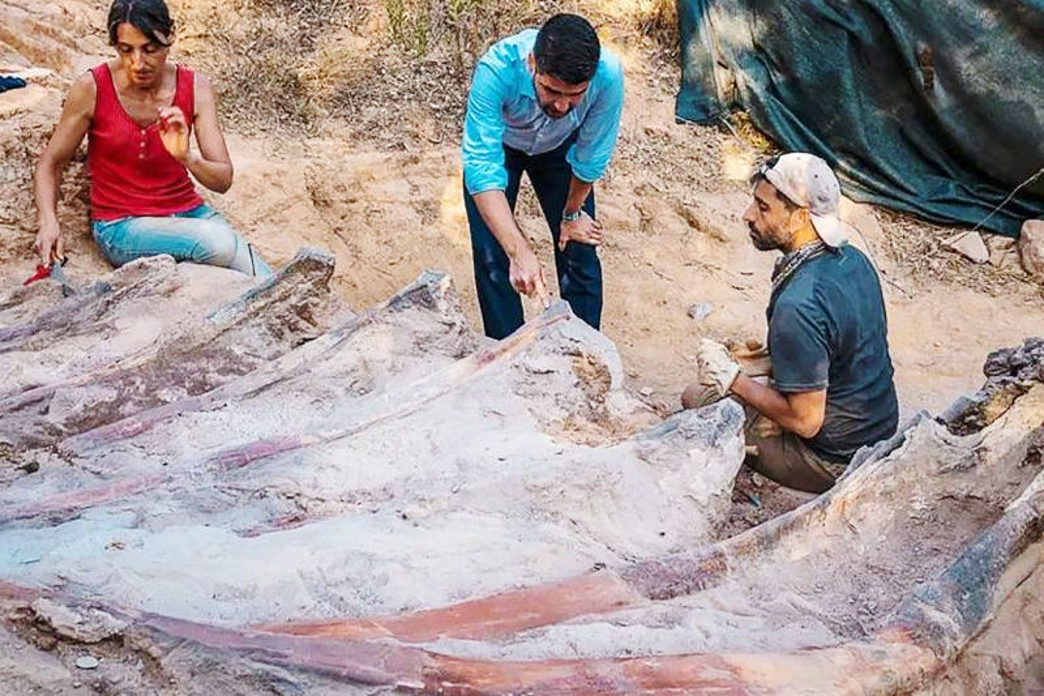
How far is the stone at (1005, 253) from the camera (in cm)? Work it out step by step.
Edge pixels: (987, 259), (1020, 259)
True span ≈ 17.0 cm
Apparent span = 1020 - 987 = 33 px
Focal length ≈ 1110 px
Distance = focal length · true span / apparent span = 1110 · 17.0 / 33 = 571.8 cm
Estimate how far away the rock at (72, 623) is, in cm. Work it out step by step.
Edge pixels: (30, 607), (126, 627)
True span ≈ 14.0 cm
Apparent span = √((126 - 30)² + (627 - 607)²) = 98 px
Distance = focal length · true span / apparent span = 1110 · 14.0 / 98 = 158.6 cm
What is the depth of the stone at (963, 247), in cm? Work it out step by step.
Edge pixels: (943, 239), (987, 261)
True span ≈ 25.9 cm
Apparent span = √((987 - 943)² + (261 - 239)²) = 49 px
Distance = focal length · true span / apparent span = 1110 · 25.9 / 49 = 586.7 cm
